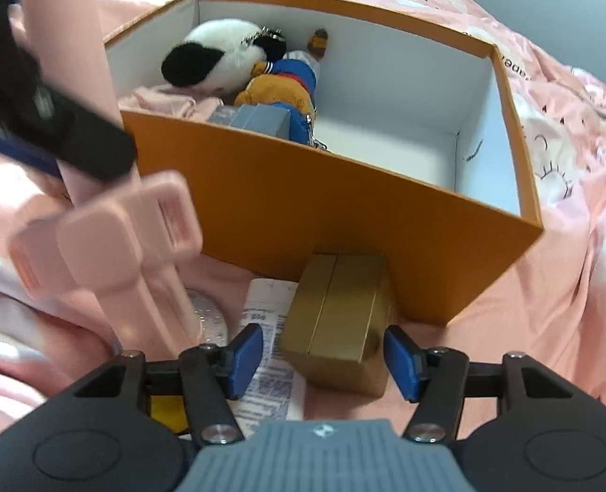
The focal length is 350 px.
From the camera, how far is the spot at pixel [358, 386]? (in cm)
17.8
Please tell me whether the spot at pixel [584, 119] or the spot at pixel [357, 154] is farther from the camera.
spot at pixel [584, 119]
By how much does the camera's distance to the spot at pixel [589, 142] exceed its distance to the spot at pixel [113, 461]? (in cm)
40.5
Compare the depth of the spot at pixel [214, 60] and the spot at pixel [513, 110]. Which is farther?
spot at pixel [214, 60]
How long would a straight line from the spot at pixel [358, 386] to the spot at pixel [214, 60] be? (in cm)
26.0
